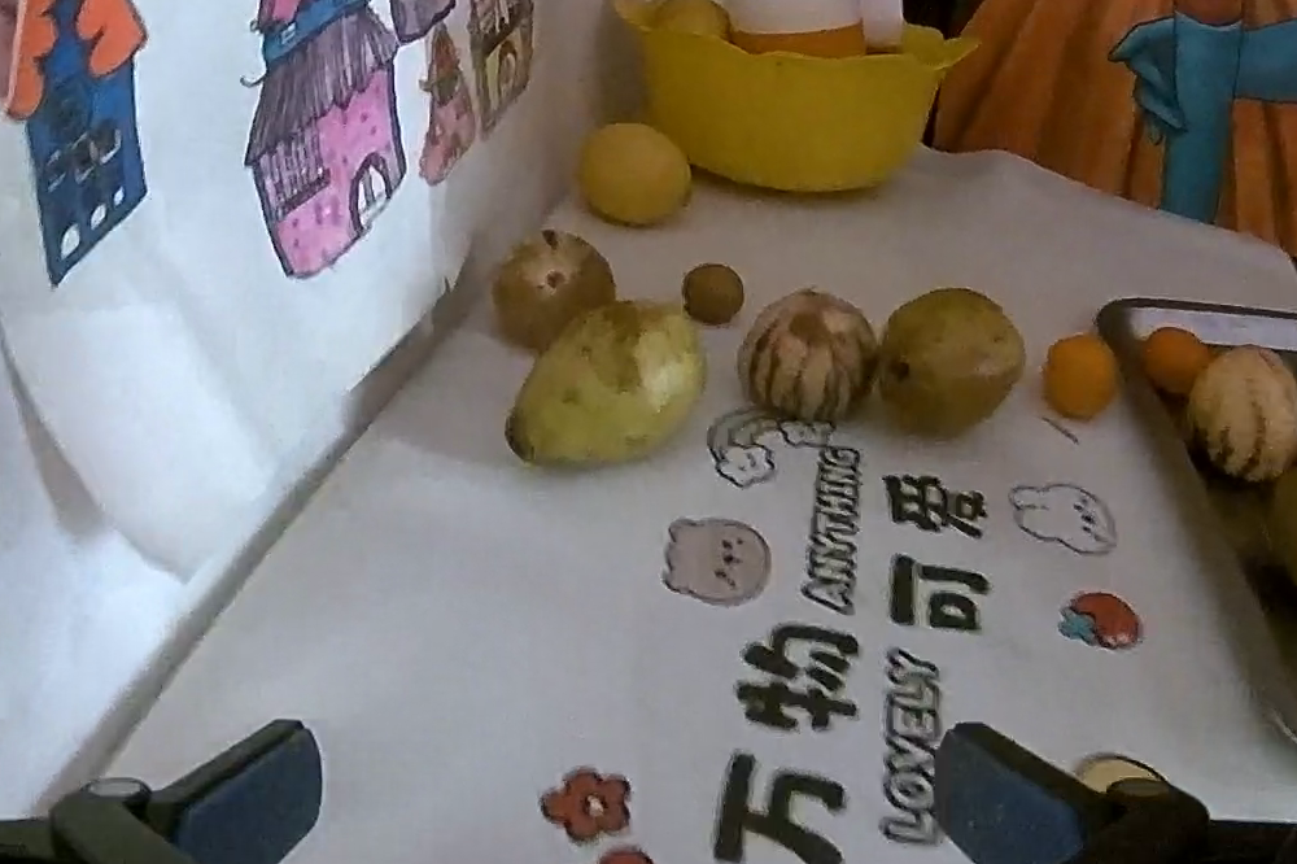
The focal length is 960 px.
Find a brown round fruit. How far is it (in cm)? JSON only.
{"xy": [555, 287], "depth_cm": 38.1}
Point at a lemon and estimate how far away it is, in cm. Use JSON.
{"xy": [636, 173], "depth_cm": 48.4}
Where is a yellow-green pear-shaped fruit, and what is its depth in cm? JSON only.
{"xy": [607, 384], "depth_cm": 31.0}
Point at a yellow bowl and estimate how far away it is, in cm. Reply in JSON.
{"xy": [789, 99], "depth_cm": 48.3}
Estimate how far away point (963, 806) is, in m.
0.125
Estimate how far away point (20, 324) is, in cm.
17.4
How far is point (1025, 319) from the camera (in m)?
0.447
